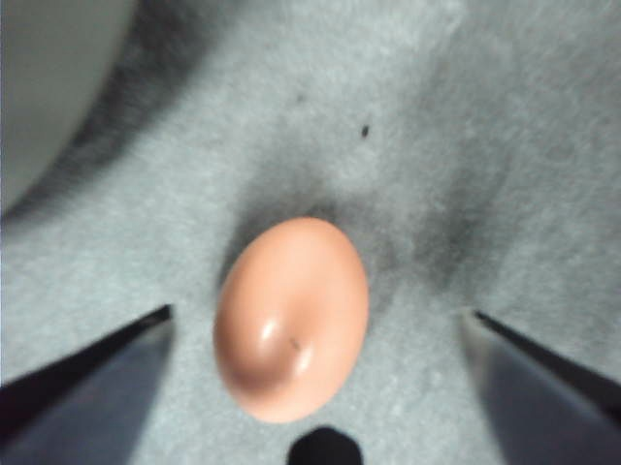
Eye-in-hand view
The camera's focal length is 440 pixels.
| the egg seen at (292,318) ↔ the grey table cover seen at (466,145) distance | 0.081 m. |
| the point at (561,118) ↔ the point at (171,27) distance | 0.132 m. |
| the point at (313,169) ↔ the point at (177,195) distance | 0.048 m. |
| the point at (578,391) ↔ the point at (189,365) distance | 0.119 m. |
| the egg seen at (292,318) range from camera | 0.115 m. |
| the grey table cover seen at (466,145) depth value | 0.144 m. |
